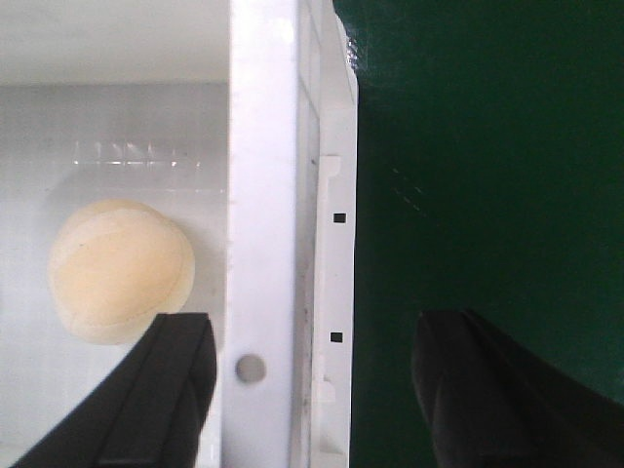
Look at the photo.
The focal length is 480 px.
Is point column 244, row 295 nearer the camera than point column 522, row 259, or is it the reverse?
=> Point column 244, row 295.
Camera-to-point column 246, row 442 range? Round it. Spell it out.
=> Nine centimetres.
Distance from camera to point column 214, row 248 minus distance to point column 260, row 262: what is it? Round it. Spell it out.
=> Twenty-three centimetres.
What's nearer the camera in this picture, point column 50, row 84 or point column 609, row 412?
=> Point column 609, row 412.
